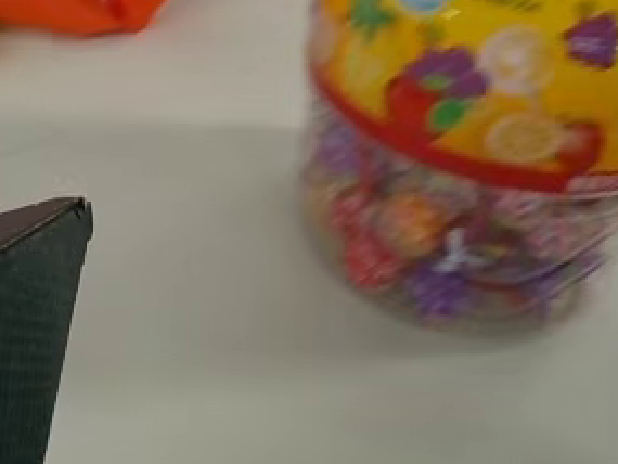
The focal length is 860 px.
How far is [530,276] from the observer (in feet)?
0.894

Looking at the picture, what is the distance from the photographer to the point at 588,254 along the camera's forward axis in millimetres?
275

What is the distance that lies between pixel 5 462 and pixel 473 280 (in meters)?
0.212

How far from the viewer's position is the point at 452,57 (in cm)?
21.7

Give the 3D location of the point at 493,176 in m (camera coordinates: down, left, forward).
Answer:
(-0.016, -0.052, 0.237)

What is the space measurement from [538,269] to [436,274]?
32 mm

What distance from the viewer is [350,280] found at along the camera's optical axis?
300mm

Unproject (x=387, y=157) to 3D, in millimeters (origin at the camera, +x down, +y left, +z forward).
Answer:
(-22, -23, 250)

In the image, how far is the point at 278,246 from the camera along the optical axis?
12.47 inches

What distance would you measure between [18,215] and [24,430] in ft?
0.078

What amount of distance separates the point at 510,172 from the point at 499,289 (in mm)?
54

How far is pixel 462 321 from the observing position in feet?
0.938

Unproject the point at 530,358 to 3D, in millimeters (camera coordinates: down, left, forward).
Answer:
(42, -74, 287)

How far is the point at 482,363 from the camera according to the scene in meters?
0.284

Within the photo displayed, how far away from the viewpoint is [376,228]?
0.904 feet

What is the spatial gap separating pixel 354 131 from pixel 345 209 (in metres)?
0.037

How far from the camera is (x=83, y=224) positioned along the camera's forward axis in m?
0.103
